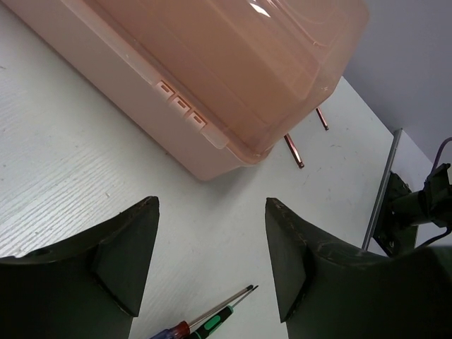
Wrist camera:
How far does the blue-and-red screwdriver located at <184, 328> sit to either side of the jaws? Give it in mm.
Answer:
31 mm to the left
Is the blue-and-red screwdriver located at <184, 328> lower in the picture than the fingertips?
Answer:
yes
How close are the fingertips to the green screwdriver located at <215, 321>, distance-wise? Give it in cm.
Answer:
roughly 20.7 cm
